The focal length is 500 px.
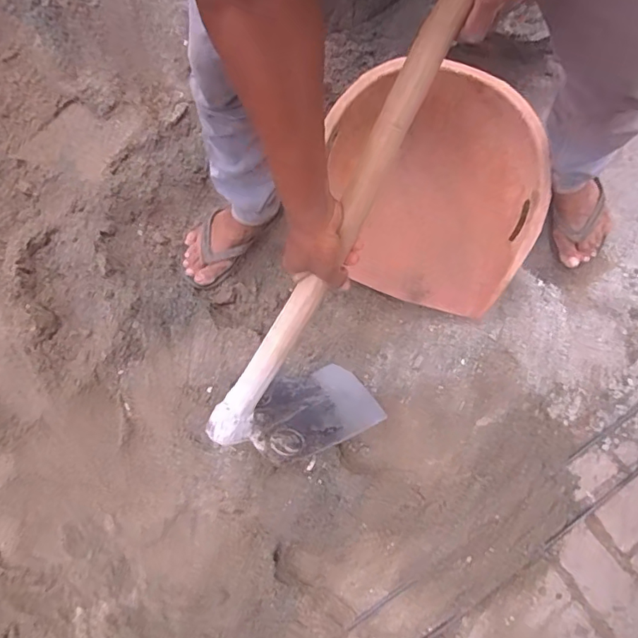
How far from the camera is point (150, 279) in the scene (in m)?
0.874

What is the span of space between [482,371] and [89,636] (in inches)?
30.35

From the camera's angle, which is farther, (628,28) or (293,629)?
(293,629)

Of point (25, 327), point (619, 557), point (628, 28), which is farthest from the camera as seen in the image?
point (619, 557)

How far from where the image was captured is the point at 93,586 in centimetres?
80.3

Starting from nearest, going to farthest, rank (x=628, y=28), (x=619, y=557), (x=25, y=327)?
(x=628, y=28), (x=25, y=327), (x=619, y=557)

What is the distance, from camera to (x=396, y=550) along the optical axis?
85.8 centimetres

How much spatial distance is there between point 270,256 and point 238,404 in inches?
15.09

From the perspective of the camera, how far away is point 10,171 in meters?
0.889

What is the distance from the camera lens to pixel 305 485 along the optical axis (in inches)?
33.32

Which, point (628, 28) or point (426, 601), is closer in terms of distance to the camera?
point (628, 28)

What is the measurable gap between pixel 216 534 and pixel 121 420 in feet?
0.805

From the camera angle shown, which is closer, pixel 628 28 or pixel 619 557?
pixel 628 28

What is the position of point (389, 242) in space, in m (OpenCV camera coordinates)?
(0.138, -0.150, 0.979)

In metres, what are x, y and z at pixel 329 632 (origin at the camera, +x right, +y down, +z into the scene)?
(0.016, 0.503, 0.820)

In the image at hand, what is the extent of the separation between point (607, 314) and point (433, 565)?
57.1 centimetres

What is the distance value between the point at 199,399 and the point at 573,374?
68.6 cm

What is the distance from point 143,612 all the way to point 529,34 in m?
1.185

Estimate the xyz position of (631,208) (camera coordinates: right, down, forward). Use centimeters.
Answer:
(59.2, -21.0, 96.1)

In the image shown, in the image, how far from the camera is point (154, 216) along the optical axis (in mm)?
944

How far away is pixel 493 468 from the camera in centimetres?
88.0

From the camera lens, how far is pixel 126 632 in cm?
80.3

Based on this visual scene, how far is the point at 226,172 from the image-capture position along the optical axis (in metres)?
0.794
